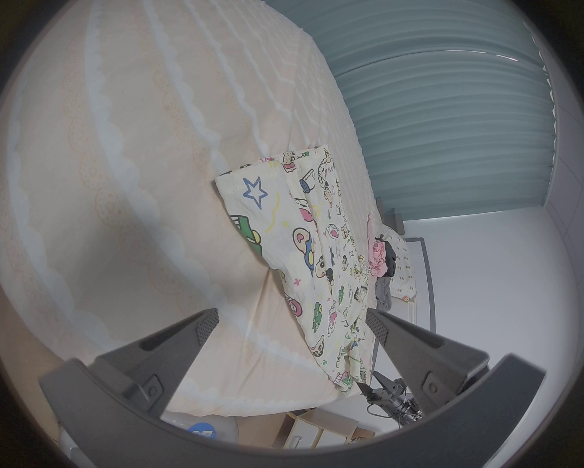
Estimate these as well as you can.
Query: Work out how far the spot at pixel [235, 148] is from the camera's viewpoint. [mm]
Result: Around 147 mm.
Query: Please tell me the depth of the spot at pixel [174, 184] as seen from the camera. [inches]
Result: Its depth is about 3.8 in.
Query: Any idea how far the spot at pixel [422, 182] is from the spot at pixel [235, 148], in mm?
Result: That's roughly 1800 mm.
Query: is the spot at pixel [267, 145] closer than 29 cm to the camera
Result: yes
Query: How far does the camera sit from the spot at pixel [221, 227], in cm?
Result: It's roughly 12.8 cm from the lens.
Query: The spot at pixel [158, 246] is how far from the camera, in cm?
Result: I'd estimate 8.5 cm.
